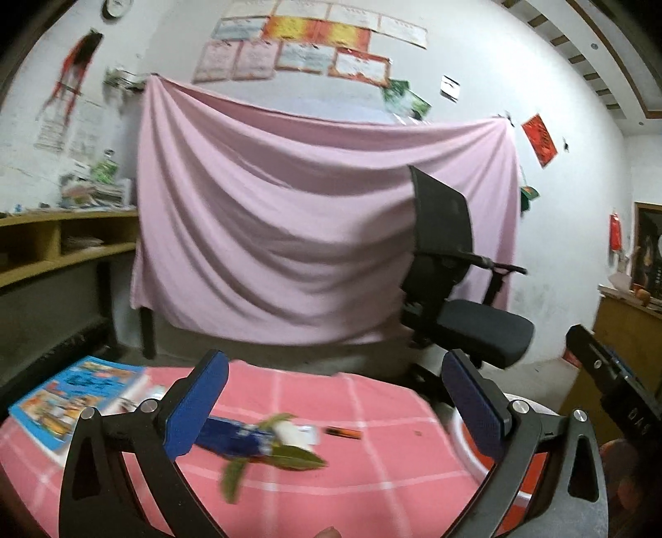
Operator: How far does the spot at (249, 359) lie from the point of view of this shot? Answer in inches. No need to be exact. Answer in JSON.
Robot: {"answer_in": 42}
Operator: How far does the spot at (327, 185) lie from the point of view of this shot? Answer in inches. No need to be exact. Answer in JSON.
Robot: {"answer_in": 38}
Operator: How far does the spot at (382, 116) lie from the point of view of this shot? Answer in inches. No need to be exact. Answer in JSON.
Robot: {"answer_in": 37}
